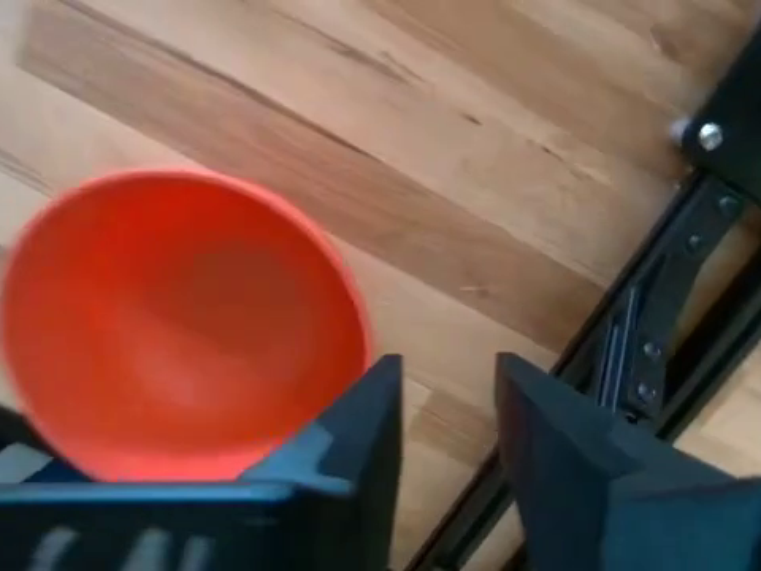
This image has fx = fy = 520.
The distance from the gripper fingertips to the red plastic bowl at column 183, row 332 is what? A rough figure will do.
20 cm away.
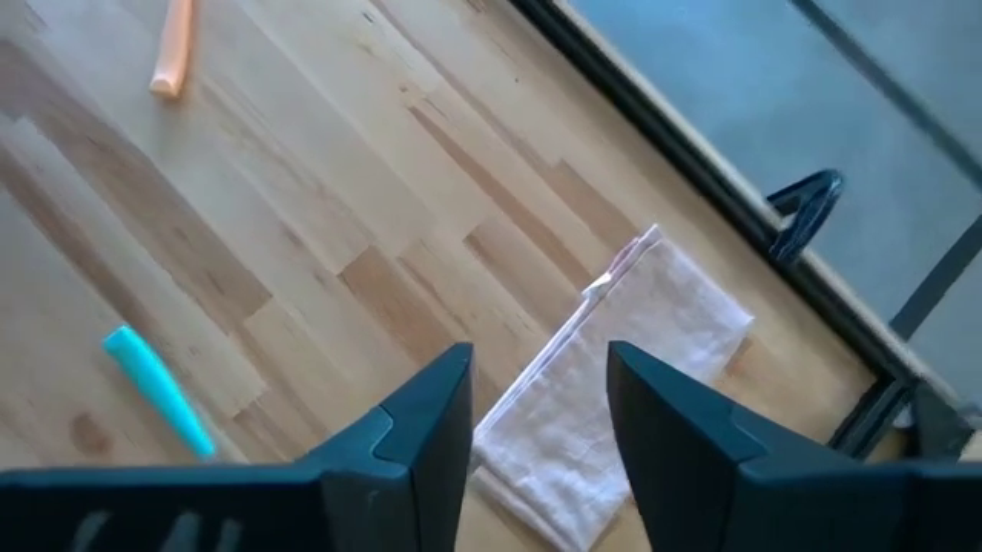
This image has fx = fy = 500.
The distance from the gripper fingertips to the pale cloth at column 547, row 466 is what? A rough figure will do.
30 cm away.
